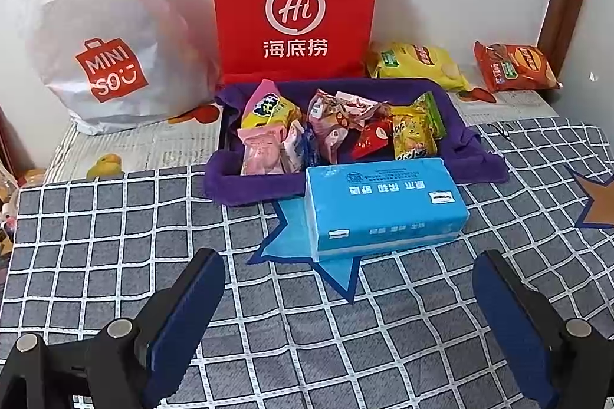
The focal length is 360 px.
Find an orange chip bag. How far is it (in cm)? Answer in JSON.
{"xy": [515, 65], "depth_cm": 67.0}
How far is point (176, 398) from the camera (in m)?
0.232
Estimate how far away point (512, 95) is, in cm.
66.0
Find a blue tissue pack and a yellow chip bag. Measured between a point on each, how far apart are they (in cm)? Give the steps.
Blue tissue pack: pixel (385, 207), depth ≈ 34.6 cm
Yellow chip bag: pixel (417, 65), depth ≈ 61.2 cm
Offset across the image ≈ 22.4 cm
Depth offset = 61.2 − 34.6 = 26.6 cm
Total distance = √(offset across the image² + depth offset²) = √(22.4² + 26.6²) = 34.8 cm
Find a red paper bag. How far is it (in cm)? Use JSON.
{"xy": [296, 6], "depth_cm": 47.8}
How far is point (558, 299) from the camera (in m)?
0.326
